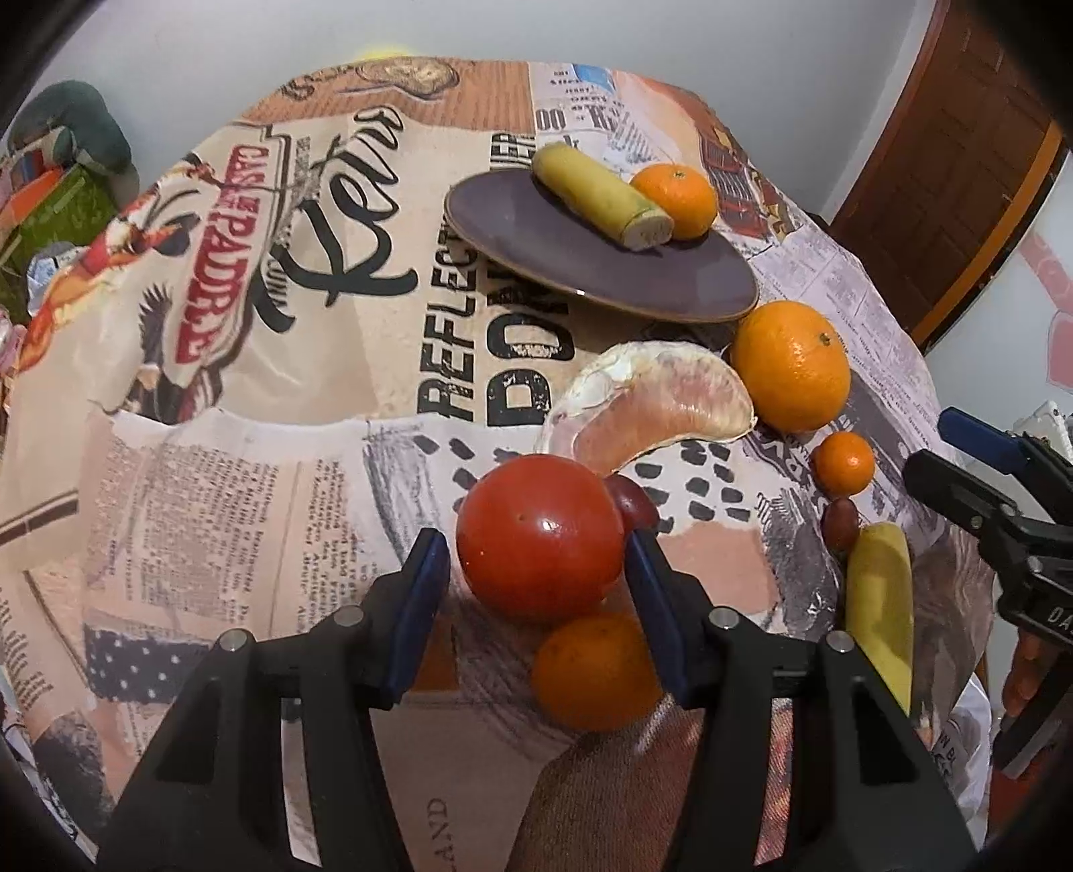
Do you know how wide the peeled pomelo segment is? 4.4 cm
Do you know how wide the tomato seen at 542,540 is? 4.5 cm
